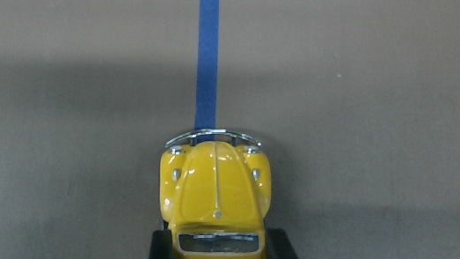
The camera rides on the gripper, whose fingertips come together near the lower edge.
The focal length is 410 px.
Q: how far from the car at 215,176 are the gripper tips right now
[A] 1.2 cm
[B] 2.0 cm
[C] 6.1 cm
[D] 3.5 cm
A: D
